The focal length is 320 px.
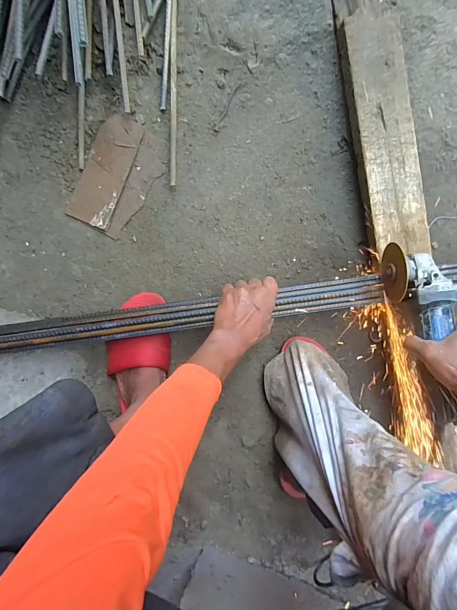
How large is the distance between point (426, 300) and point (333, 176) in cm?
28.6

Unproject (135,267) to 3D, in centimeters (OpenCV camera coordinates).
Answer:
(-17.4, -7.1, 60.7)

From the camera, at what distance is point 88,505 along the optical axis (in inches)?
9.32

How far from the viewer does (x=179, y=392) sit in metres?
0.35

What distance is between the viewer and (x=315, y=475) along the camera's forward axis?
1.395 ft

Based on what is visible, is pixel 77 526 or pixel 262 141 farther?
pixel 262 141

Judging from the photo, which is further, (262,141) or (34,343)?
(262,141)

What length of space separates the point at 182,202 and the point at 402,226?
0.39 m

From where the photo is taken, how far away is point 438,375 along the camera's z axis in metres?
0.44

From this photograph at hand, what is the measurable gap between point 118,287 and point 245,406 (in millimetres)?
330

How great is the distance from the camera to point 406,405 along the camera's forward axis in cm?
50.9

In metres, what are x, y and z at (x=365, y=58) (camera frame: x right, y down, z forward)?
(0.231, -0.414, 0.544)

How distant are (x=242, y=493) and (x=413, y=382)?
37.4 cm

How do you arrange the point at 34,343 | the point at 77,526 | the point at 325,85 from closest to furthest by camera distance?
the point at 77,526
the point at 34,343
the point at 325,85

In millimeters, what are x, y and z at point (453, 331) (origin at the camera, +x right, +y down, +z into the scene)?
(324, 38, 466)

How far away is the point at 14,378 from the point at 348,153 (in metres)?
0.75

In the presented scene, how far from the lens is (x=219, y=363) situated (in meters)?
0.42

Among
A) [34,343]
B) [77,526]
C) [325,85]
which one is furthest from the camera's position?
[325,85]

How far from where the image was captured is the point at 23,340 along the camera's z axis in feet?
1.75

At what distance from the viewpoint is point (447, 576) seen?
203 mm

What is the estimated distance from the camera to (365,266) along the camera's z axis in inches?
23.15

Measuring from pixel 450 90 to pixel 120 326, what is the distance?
0.73 meters

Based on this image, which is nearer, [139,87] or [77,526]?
[77,526]
